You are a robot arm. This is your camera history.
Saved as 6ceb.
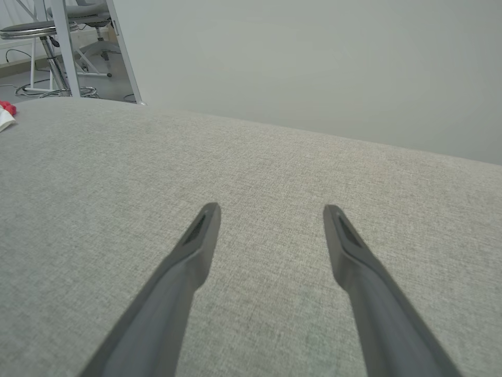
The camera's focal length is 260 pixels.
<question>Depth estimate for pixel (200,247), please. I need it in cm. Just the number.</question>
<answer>8.3</answer>
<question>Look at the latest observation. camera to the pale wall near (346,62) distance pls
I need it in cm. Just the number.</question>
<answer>43.5</answer>
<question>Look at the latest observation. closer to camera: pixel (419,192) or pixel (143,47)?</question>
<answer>pixel (419,192)</answer>
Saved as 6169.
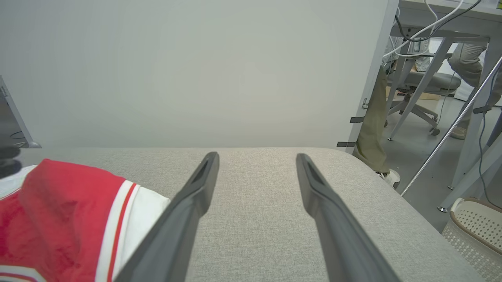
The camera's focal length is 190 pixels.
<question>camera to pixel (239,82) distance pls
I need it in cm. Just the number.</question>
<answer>58.3</answer>
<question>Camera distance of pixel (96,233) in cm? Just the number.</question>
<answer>15.7</answer>
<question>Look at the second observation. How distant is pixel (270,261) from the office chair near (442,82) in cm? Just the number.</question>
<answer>193.4</answer>
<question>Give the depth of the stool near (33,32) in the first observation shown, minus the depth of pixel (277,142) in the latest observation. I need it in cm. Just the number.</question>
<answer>39.2</answer>
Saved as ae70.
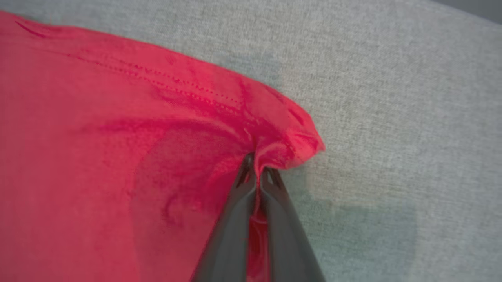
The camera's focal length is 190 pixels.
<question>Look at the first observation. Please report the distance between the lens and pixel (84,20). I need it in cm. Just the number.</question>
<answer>205.5</answer>
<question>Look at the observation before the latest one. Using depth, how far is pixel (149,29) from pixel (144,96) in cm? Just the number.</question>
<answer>19.3</answer>
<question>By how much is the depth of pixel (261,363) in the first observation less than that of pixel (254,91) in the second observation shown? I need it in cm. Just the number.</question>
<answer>48.9</answer>
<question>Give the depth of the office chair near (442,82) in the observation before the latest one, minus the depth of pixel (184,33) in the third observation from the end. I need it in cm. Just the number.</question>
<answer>81.8</answer>
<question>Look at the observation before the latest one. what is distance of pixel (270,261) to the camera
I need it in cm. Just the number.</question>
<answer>21.8</answer>
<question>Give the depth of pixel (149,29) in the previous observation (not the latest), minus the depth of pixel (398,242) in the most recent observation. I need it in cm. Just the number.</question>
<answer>42.5</answer>
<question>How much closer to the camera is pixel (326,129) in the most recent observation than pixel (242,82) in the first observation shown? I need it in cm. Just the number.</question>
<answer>47.1</answer>
